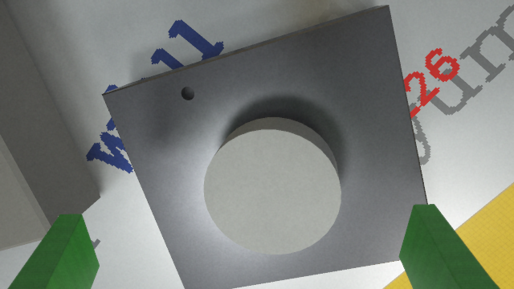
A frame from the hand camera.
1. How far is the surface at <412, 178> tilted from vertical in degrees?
Around 90 deg.
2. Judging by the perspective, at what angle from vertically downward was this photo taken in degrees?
Around 21 deg.
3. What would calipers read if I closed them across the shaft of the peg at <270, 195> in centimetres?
Around 4 centimeters.
